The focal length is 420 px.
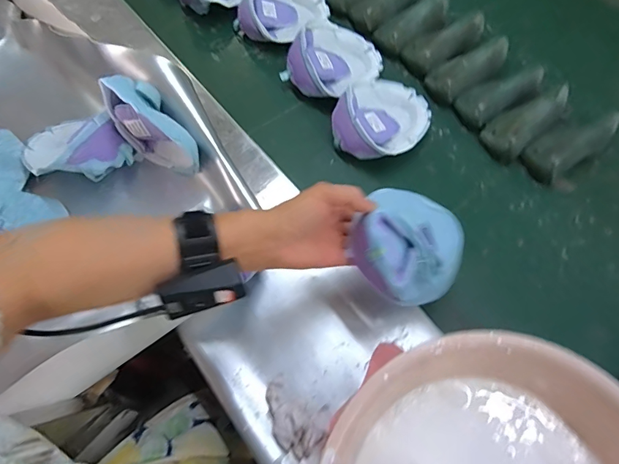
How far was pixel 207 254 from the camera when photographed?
381mm

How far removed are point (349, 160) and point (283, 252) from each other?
29.3cm

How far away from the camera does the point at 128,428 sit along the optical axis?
1.748 feet

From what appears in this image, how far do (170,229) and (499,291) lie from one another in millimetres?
427

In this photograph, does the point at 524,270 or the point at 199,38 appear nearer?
the point at 524,270

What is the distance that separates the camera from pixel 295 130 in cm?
69.8

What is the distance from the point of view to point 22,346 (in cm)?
51.5

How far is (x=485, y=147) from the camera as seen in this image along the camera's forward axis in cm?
66.9

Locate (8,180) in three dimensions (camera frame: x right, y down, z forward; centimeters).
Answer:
(-41.9, -7.3, 62.0)

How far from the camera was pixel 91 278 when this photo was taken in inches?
13.58

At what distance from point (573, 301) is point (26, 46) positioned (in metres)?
0.964

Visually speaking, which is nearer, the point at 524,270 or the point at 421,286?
the point at 421,286

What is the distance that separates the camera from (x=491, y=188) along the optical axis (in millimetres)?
630

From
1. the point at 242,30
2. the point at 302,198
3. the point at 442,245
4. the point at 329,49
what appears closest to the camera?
the point at 302,198

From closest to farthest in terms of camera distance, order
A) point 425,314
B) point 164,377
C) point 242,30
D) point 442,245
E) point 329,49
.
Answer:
point 442,245 → point 425,314 → point 164,377 → point 329,49 → point 242,30

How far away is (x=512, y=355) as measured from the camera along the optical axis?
383mm

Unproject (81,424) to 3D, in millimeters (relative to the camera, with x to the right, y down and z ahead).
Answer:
(-249, 211, 480)

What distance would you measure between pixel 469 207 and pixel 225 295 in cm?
41.5

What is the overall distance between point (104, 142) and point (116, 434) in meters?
0.383

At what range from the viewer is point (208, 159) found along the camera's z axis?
59.0 cm

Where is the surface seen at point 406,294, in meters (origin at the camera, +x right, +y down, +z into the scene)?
(0.103, 0.066, 0.437)

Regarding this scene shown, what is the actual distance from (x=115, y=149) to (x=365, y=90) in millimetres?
393
